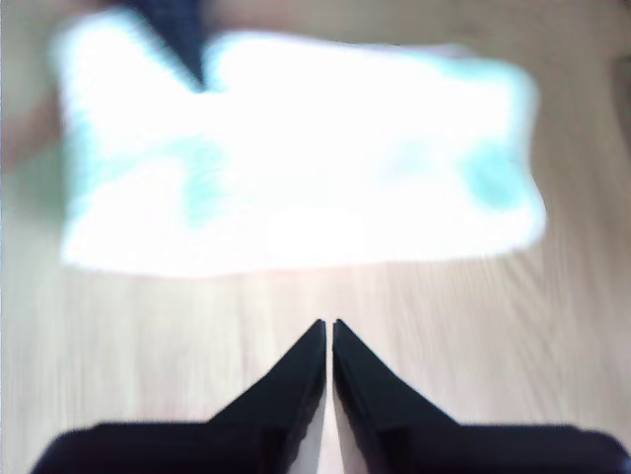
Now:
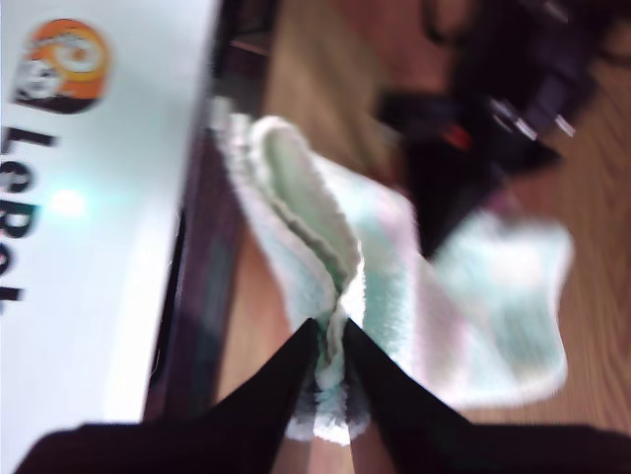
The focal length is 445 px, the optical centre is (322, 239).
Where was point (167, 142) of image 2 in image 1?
out of view
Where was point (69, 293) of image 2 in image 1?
out of view
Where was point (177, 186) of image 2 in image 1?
out of view
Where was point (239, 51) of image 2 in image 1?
out of view
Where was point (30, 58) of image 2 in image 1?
out of view
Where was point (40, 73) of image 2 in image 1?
out of view
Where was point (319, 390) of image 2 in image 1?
moved
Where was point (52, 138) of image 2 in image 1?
out of view
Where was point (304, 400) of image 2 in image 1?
on the gripper
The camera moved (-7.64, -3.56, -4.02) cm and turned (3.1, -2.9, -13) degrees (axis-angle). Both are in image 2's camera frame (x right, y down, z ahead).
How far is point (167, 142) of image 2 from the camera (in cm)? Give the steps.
In image 1: out of view, so can't triangulate
Estimated depth ≈ 22.4 cm
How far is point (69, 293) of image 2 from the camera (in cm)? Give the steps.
In image 1: out of view, so can't triangulate
Estimated depth ≈ 19.5 cm
